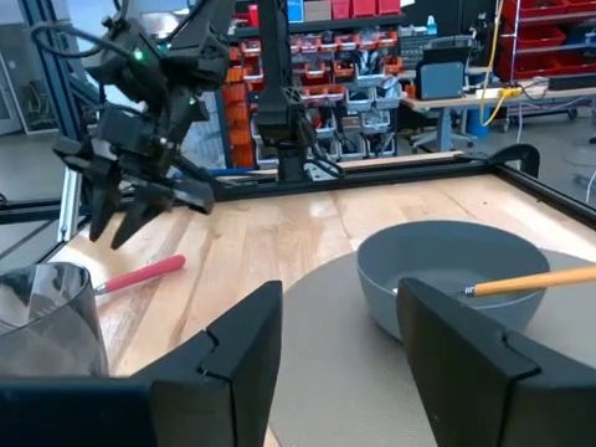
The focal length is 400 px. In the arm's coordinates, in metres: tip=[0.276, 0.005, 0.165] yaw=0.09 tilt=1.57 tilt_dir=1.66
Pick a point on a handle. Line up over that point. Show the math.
Handle: pixel (144, 273)
Where the gripper would land: below the image
Gap right in the image: about -0.210 m
Gap up in the image: about 0.332 m
Image right, in the arm's axes = (cos(yaw), sin(yaw)) = (cos(0.09), sin(0.09)) = (0.996, 0.090)
Image up, in the arm's axes = (-sin(yaw), cos(yaw)) = (-0.090, 0.996)
Move = gap right * image right + gap up * image up = -0.210 * (0.996, 0.090) + 0.332 * (-0.090, 0.996) = (-0.239, 0.312) m
New position = tip + move = (0.276, 0.005) + (-0.239, 0.312) = (0.037, 0.317) m
Distance to move = sqrt((-0.239)^2 + 0.312^2) = 0.393 m
Already lined up (within 0.02 m)? 0.393 >= 0.02, so no
